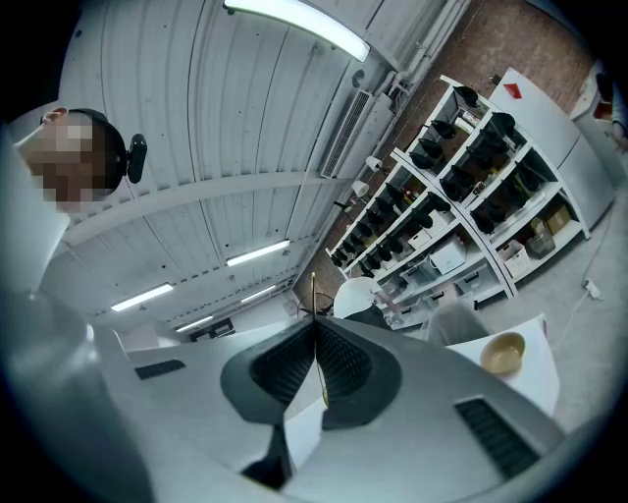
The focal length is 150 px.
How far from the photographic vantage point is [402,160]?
1.421 metres

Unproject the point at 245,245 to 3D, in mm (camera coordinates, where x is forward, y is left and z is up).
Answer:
(3036, 1530, 50)

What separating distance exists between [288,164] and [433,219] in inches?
80.67

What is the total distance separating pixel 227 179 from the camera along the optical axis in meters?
1.602

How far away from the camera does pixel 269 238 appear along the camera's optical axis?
3.344 m

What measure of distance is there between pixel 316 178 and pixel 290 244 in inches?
89.35

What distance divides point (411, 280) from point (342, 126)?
7.487ft

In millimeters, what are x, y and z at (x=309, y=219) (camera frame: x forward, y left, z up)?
(3735, 174, 711)

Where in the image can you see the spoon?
[322, 381]

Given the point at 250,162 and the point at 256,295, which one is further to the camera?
the point at 256,295

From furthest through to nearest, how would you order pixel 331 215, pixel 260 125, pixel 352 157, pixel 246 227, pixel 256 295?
1. pixel 256 295
2. pixel 331 215
3. pixel 246 227
4. pixel 352 157
5. pixel 260 125

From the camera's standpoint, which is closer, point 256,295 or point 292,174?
point 292,174

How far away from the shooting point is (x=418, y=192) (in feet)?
6.010

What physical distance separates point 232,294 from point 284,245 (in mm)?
3181

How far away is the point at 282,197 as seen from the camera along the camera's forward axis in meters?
2.551

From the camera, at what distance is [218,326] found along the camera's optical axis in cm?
497.9

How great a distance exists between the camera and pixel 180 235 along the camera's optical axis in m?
1.790

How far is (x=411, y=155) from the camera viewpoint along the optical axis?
4.277 feet
